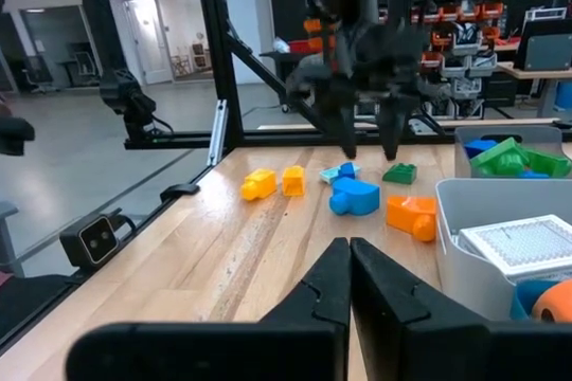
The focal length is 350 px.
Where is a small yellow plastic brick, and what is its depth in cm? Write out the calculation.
Position in the image: (293, 174)
Edge pixels: (293, 166), (293, 195)
Apparent span = 195 - 166 = 29 px
Actual span ≈ 4.6 cm
Distance from the camera = focal length · actual span / apparent span = 350 · 4.6 / 29 = 55.5 cm
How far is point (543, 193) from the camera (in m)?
0.341
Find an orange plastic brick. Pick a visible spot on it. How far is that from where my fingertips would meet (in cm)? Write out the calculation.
Where the fingertips would meet: pixel (346, 250), depth ≈ 10.9 cm
Orange plastic brick: pixel (411, 211), depth ≈ 40.1 cm
Ahead = object depth - fingertip depth = 40.1 - 10.9 = 29.2 cm
Right of the fingertips ≈ 10.4 cm
Down from the fingertips ≈ 0.4 cm
Total distance = √(ahead² + right² + down²) = √(29.2² + 10.4² + 0.4²) = 31.0 cm
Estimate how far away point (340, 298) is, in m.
0.066
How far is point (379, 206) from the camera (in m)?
0.483
